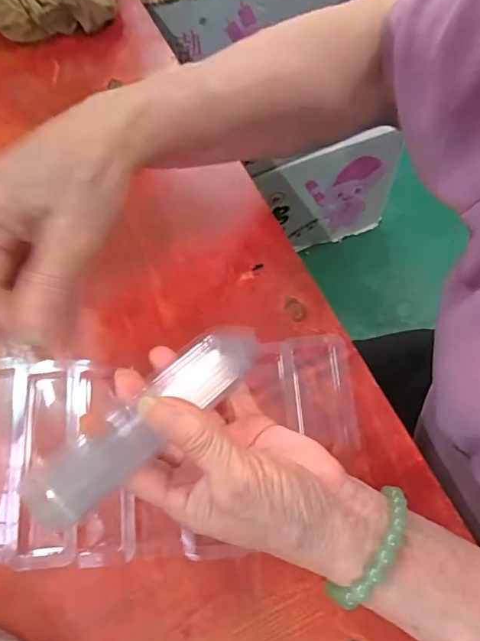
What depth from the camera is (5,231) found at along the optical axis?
0.229 meters

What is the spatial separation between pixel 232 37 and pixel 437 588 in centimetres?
65.6

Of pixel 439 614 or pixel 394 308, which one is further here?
pixel 394 308

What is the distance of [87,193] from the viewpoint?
237mm

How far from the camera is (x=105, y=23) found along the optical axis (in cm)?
46.0

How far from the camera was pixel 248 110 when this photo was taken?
279 millimetres

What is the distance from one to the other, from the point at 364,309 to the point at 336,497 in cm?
92.7

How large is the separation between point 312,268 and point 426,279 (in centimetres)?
28.6

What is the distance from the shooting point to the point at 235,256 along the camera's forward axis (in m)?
0.353

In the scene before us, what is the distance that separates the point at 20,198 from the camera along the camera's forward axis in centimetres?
22.6

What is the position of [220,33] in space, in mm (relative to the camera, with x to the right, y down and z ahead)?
(-18, -348, 610)

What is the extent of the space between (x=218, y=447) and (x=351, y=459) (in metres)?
0.126

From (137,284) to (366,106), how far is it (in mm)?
207

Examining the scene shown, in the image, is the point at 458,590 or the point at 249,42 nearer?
the point at 458,590

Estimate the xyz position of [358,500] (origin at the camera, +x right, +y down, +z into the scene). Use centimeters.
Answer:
(6.2, 9.5, 20.5)

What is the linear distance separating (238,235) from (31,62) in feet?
0.891

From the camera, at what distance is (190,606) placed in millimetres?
245

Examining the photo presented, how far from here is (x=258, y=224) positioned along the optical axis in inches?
14.19

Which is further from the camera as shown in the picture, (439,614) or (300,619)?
(300,619)

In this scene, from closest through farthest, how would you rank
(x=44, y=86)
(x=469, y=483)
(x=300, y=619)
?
1. (x=300, y=619)
2. (x=469, y=483)
3. (x=44, y=86)

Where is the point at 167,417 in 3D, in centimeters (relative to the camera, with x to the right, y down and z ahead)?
(-3.2, 4.5, 19.0)

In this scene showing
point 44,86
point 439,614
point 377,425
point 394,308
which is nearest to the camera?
point 439,614

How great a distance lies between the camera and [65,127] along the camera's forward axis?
24.2 centimetres
